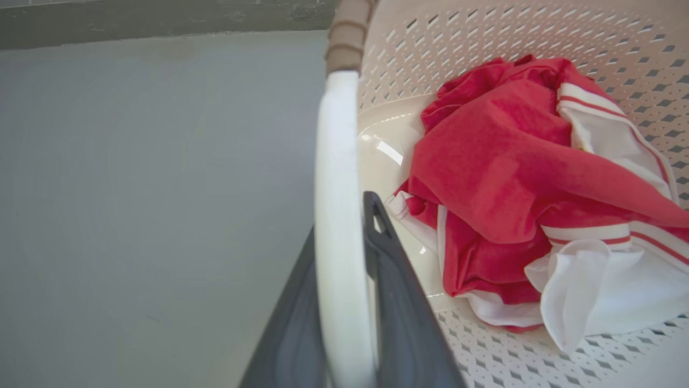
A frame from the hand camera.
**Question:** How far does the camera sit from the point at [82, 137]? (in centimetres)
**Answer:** Somewhere near 37.9 centimetres.

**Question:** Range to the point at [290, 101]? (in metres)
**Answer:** Maybe 0.458 metres.

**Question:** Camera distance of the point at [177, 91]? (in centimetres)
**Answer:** The camera is 43.0 centimetres from the point at [177, 91].

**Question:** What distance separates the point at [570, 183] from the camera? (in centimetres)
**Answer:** Around 14.5 centimetres.

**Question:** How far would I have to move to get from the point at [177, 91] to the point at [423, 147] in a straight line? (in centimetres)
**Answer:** Roughly 43.8 centimetres.

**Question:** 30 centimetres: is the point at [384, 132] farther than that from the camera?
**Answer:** No

